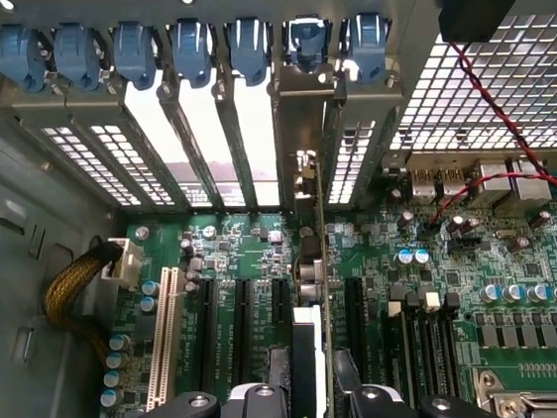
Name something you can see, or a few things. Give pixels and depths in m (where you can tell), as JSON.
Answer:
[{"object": "gpu", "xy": [309, 298]}, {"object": "red wire", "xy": [503, 118]}, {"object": "blue retention clips", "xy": [309, 43], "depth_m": 0.135}]

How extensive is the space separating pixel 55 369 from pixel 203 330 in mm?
73

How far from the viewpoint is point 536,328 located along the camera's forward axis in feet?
0.678

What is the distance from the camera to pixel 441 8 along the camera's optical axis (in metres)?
0.122

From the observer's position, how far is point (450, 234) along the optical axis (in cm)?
23.0

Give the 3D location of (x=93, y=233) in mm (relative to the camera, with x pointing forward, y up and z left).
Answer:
(217, -14, 103)

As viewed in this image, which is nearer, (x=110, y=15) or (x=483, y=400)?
(x=110, y=15)

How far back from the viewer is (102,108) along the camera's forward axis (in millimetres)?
145

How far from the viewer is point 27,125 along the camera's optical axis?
15.4cm

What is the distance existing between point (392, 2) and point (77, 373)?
0.214 m

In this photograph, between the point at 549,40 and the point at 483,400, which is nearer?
the point at 549,40

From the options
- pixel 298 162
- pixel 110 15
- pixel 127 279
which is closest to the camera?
pixel 110 15

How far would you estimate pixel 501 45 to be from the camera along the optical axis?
5.62 inches

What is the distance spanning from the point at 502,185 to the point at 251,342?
0.163 m

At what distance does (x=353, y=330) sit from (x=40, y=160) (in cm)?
17.5

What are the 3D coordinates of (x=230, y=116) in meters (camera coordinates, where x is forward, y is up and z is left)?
(0.154, 0.036, 0.019)

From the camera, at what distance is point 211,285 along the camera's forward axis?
0.734ft

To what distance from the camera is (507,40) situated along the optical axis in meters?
0.140
